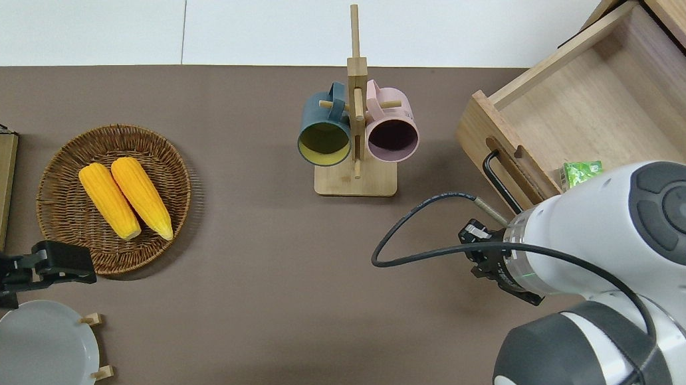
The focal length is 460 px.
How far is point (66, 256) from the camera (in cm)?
44.7
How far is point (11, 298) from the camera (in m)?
0.514
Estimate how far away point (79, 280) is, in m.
0.495
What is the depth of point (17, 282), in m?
0.436
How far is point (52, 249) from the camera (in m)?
0.431
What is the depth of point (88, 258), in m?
0.477
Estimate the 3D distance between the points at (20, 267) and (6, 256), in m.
0.016
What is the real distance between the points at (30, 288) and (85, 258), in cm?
5.3
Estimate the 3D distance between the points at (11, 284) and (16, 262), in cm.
2.4
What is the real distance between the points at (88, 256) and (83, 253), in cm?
0.5
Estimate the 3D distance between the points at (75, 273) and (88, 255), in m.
0.023
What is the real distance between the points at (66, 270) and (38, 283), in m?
0.031
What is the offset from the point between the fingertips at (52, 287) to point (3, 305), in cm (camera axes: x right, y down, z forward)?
-3.8, 1.7, -2.1
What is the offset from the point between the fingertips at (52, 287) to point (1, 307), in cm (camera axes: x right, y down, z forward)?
-3.7, 2.0, -2.5
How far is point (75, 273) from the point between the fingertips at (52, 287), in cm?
7.2
